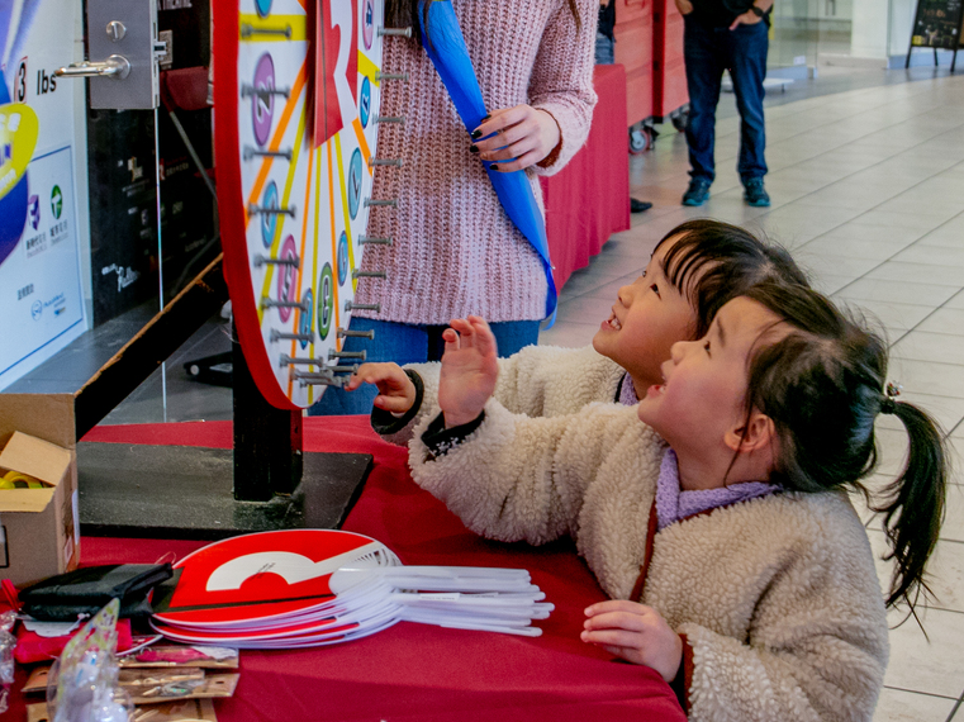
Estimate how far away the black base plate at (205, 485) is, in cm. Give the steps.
Edge pixels: (78, 488), (356, 500)
True size ≈ 27.9 cm
Size in pixels = √((356 − 78)² + (500 − 488)²) = 278 px
Focal length ≈ 1120 px
Depth = focal length × true size / size in pixels = 1120 × 27.9 / 278 = 112.4 cm
